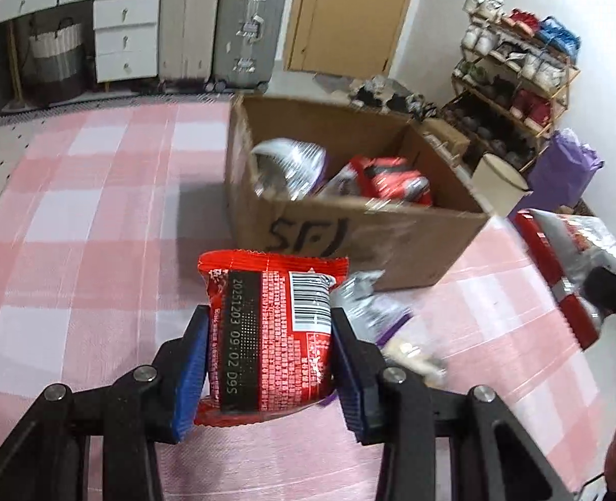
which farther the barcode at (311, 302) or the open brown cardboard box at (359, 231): the open brown cardboard box
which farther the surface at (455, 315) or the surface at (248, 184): the surface at (455, 315)
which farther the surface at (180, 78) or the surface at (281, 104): the surface at (180, 78)
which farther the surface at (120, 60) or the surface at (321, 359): the surface at (120, 60)
